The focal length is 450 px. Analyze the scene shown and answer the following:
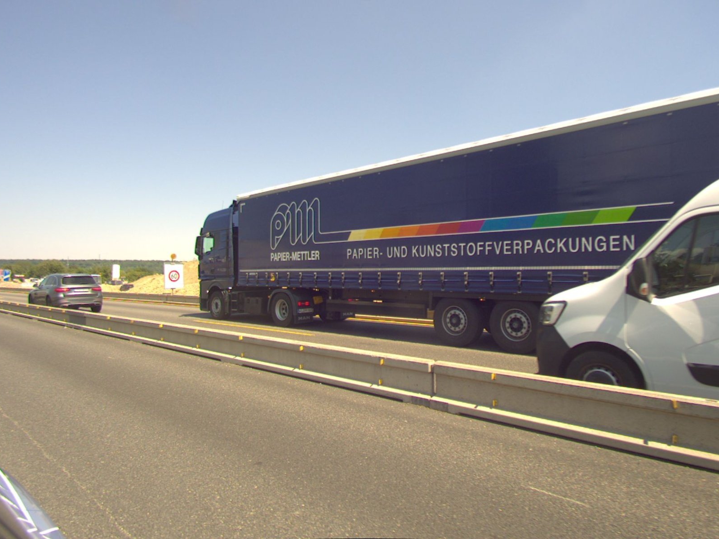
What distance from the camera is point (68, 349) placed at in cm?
946

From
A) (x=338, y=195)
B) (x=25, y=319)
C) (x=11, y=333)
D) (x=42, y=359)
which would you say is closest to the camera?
(x=42, y=359)

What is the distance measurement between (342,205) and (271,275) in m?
3.44

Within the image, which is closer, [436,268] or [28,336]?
[436,268]

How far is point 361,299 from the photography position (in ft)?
37.5

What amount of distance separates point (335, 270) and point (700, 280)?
7944 mm

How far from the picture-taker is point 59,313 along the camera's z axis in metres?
14.3

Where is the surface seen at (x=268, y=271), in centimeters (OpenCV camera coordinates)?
(-268, 4, 1332)

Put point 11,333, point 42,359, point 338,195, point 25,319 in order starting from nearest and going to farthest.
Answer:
point 42,359 < point 338,195 < point 11,333 < point 25,319

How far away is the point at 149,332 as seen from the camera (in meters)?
9.97

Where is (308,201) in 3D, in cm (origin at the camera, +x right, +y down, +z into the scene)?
(-136, -178, 1210)

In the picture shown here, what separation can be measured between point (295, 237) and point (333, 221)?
1510mm

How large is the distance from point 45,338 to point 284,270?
20.3 feet

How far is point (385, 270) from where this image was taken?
1028 centimetres

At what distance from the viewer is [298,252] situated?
40.7 feet

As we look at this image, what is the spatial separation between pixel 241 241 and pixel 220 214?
1783 millimetres

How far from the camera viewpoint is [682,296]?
13.4ft

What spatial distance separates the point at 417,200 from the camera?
968 centimetres

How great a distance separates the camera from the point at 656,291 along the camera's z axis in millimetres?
4676

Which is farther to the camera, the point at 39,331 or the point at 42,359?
the point at 39,331

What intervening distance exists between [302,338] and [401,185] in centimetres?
420

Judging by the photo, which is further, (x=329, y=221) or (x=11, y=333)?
(x=11, y=333)

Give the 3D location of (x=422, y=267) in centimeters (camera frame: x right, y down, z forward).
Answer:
(136, -4, 960)
